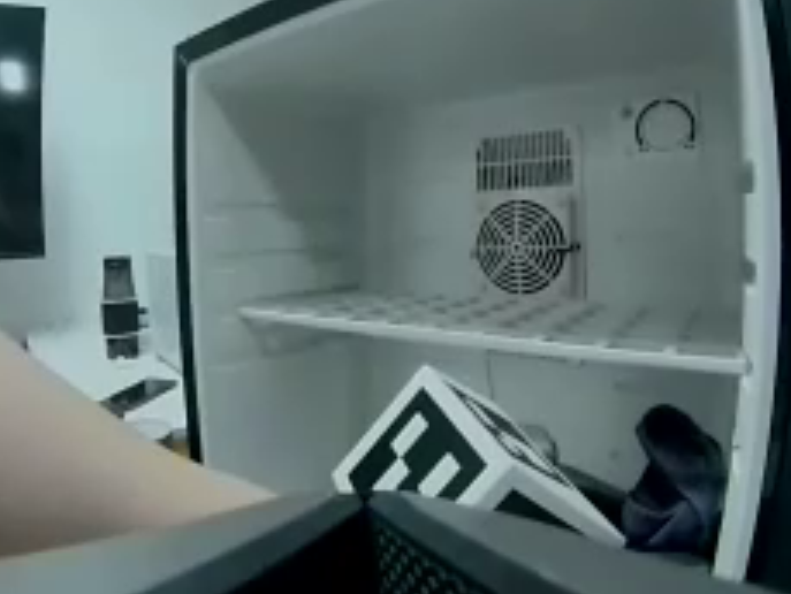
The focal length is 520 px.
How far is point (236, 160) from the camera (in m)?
0.423
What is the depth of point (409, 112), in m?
0.512
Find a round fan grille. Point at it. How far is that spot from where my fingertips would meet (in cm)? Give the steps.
Where the fingertips would meet: pixel (341, 480), depth ≈ 10.7 cm
Round fan grille: pixel (523, 246), depth ≈ 43.1 cm
Forward = object depth − fingertip depth = 43.1 − 10.7 = 32.4 cm
Right of the fingertips ≈ 13.4 cm
Down from the fingertips ≈ -4.4 cm
Straight-line distance = √(forward² + right² + down²) = √(32.4² + 13.4² + (-4.4)²) = 35.3 cm
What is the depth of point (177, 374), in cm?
107.2
